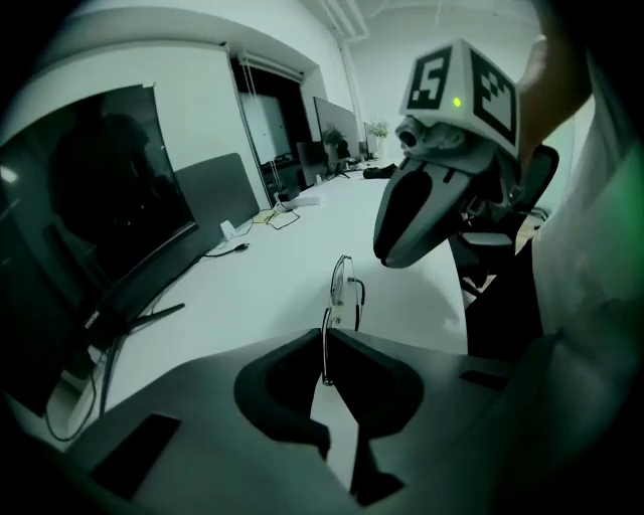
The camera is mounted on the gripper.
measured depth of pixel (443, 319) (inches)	6
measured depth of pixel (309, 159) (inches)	31
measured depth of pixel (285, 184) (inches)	45
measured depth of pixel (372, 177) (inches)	30
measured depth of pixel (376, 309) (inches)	7
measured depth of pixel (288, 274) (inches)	11
